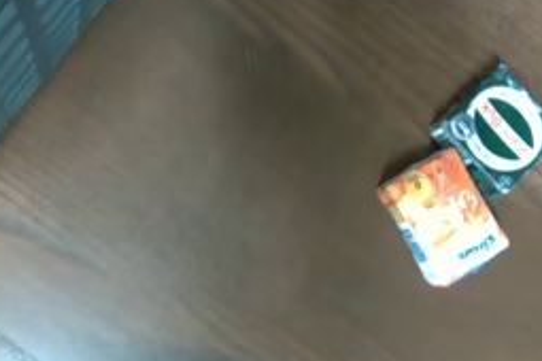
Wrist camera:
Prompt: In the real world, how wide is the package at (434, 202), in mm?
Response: 54

